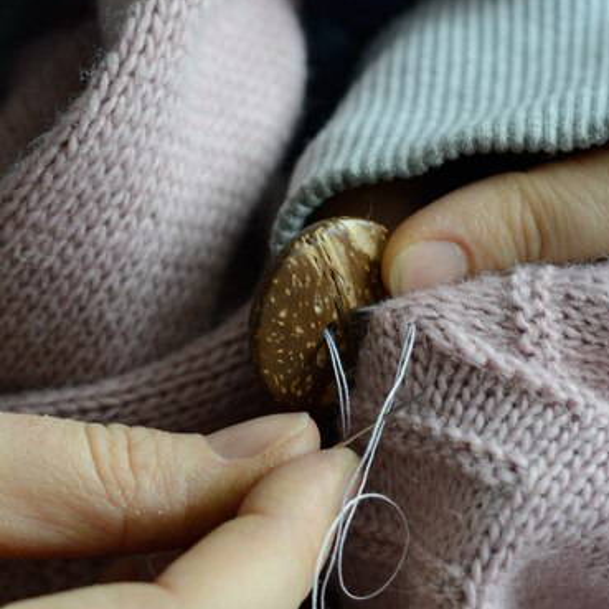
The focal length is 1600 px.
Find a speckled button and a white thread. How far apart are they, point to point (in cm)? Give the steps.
Speckled button: pixel (314, 307), depth ≈ 21.7 cm
White thread: pixel (355, 500), depth ≈ 20.8 cm
Difference in the image plane ≈ 2.6 cm
Depth difference = 21.7 - 20.8 = 0.9 cm
Distance = √(difference in the image plane² + depth difference²) = √(2.6² + 0.9²) = 2.8 cm
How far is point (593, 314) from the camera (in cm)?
21.3
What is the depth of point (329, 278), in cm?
21.7
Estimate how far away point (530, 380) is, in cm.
20.7
